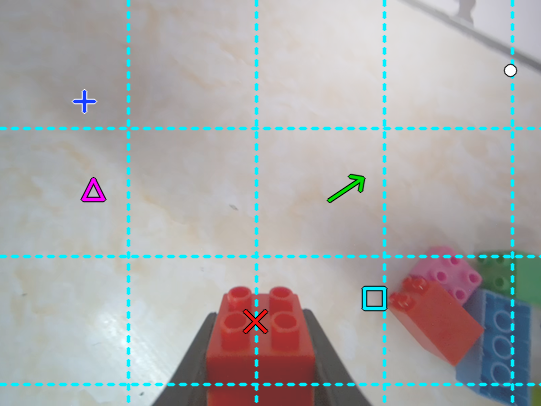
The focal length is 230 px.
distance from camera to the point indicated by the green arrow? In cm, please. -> 21.9
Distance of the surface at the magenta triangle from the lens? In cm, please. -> 22.1
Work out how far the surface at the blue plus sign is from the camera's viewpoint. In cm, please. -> 24.3
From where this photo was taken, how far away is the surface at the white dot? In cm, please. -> 24.1
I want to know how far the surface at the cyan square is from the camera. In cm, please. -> 19.7
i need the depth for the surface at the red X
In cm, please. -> 8.6
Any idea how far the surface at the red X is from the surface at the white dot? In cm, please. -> 34.1
